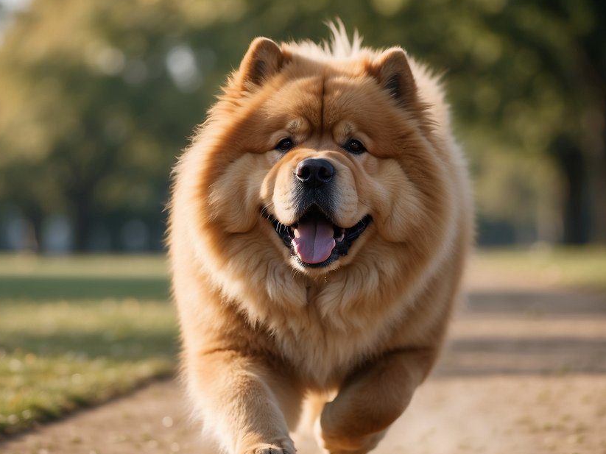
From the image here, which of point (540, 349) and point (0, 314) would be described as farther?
point (0, 314)

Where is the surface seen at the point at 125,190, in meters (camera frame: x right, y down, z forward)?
(-9.13, -1.86, 46.70)

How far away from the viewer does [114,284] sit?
63.8ft

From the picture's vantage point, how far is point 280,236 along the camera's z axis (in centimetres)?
432

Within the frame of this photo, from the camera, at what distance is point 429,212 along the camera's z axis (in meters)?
4.44

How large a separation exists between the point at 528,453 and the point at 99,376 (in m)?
3.75

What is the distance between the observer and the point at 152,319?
11.8 meters

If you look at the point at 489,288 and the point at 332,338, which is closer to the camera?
the point at 332,338

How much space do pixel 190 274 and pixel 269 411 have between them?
98 cm

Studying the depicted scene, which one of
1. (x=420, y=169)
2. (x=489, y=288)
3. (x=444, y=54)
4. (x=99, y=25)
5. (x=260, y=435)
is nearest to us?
(x=260, y=435)

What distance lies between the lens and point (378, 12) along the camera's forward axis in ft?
76.5

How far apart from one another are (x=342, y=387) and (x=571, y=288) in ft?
45.2

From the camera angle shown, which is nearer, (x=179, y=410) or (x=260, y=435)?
(x=260, y=435)

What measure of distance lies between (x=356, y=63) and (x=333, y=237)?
1.13 metres

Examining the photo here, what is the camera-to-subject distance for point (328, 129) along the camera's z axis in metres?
4.42

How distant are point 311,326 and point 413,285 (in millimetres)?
541

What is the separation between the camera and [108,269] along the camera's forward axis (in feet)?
87.8

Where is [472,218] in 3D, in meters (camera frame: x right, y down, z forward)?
(1.06, -0.06, 5.72)

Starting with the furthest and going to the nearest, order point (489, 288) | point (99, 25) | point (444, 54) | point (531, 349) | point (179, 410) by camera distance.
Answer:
point (99, 25), point (444, 54), point (489, 288), point (531, 349), point (179, 410)

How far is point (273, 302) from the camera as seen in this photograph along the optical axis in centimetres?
436

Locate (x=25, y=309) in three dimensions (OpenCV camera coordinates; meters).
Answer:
(-4.02, 1.20, 13.14)

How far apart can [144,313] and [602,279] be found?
326 inches

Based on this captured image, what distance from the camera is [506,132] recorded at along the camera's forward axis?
31014 millimetres
